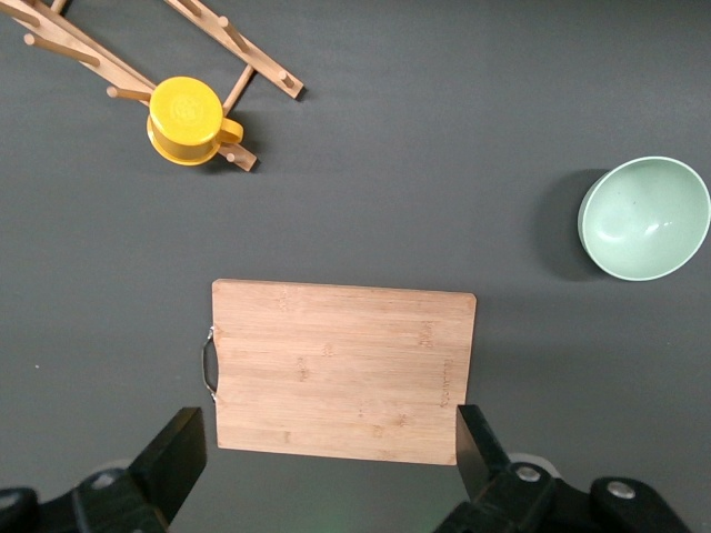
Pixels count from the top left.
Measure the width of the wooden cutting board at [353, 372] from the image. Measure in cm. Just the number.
32.3
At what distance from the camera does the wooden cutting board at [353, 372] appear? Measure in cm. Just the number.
55.5
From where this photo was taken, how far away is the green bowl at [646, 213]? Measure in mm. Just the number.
497
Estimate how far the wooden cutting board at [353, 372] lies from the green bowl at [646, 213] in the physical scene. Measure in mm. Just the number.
398
